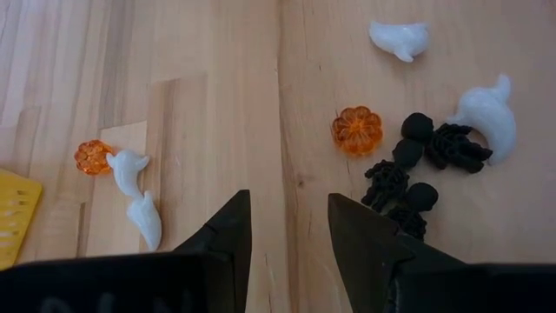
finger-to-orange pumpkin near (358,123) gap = 4.9cm.
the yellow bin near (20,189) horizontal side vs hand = Left.
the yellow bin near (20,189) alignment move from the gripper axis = Left 18.6cm and down 2.9cm.
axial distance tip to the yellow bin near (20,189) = 7.3cm.
